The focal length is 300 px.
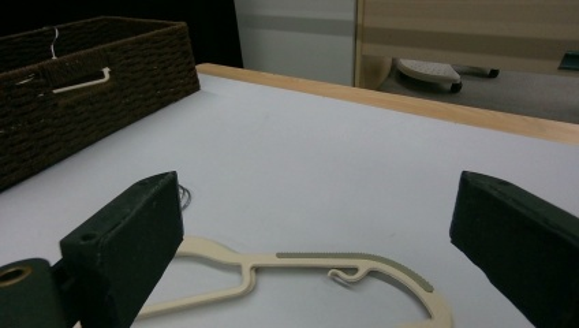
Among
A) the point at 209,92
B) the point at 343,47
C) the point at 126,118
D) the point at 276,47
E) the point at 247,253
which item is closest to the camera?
the point at 247,253

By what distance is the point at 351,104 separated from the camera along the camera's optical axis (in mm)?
461

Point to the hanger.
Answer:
[301,264]

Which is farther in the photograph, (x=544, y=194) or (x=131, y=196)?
(x=544, y=194)

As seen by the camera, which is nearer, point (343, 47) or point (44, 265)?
point (44, 265)

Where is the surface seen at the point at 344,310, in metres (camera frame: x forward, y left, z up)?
(0.213, -0.040, -0.106)

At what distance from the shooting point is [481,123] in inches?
16.42

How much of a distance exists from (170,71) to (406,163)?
1.317 ft

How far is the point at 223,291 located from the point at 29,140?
33.2 cm

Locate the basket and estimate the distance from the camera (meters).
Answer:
(88, 70), 0.398 meters

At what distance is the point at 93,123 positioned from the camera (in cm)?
42.3

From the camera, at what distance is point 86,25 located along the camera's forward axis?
0.587 meters

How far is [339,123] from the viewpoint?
42.0 cm

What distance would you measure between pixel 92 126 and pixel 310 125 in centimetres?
31.3

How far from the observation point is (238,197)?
0.319m

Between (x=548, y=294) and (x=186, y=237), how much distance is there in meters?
0.264

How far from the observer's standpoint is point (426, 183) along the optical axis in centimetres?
30.8

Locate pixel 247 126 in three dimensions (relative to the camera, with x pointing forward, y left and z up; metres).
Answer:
(0.437, 0.060, 0.055)

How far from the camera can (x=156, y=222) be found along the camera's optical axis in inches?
2.99
